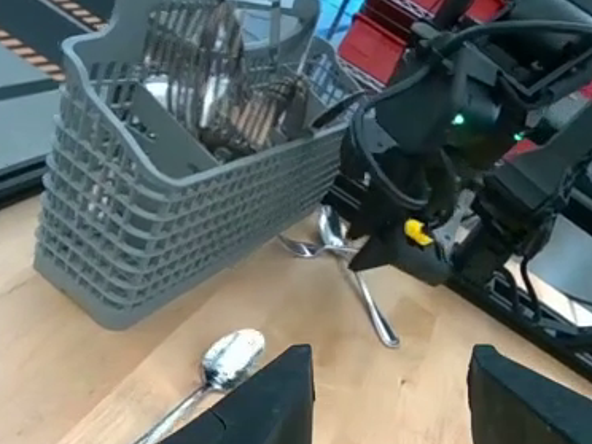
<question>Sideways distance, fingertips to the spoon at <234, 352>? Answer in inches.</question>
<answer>Approximately 3.5 inches left.</answer>
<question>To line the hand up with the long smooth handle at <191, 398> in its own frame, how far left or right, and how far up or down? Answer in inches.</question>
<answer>It's 4.4 inches left and 5.4 inches down.</answer>
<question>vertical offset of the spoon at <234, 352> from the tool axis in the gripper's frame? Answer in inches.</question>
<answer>You'd move 4.7 inches down.</answer>
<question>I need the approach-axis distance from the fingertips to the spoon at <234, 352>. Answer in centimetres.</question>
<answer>Around 23.0 centimetres to go.</answer>
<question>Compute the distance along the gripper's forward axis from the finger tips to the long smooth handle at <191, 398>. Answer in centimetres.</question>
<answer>20.1 centimetres.</answer>
